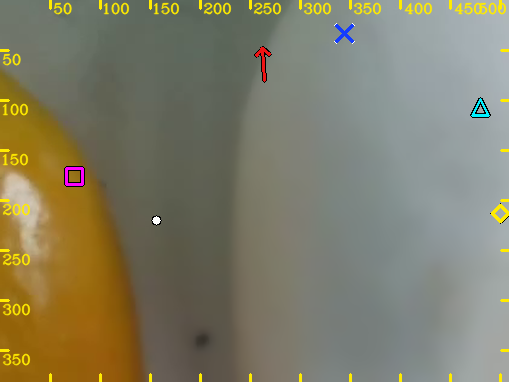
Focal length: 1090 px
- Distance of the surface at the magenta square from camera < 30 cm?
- yes
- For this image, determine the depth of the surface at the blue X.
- 14.0 cm
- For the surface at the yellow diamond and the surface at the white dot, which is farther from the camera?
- the surface at the white dot
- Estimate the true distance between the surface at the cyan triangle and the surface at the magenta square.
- 5.7 cm
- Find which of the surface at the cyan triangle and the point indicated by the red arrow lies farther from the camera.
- the point indicated by the red arrow
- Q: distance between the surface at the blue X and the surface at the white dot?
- 6.7 cm
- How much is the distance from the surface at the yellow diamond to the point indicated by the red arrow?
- 6.8 cm
